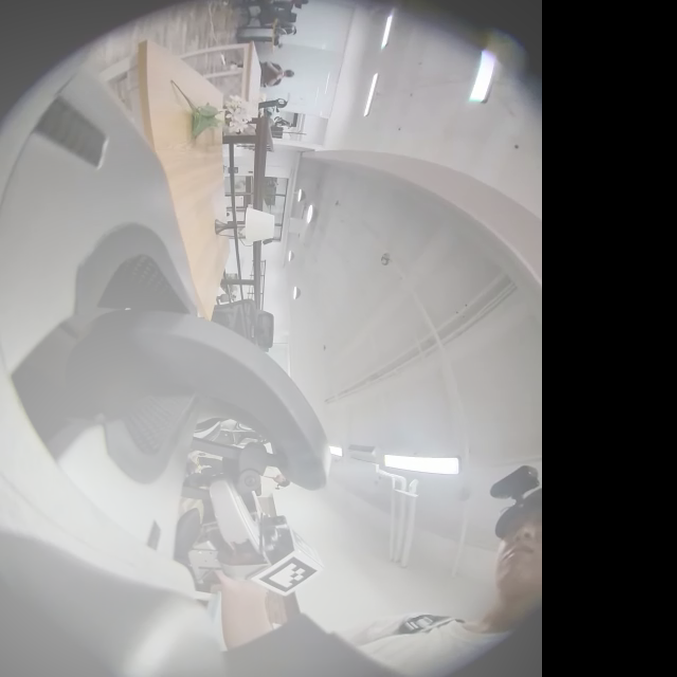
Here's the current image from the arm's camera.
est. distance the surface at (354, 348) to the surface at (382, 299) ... 147 cm
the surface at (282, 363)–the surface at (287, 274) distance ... 348 cm
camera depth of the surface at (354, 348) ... 385 cm
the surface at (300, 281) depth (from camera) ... 592 cm
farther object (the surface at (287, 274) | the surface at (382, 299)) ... the surface at (287, 274)
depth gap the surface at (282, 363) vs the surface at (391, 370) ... 306 cm
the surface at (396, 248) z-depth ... 223 cm
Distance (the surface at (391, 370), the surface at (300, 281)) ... 471 cm
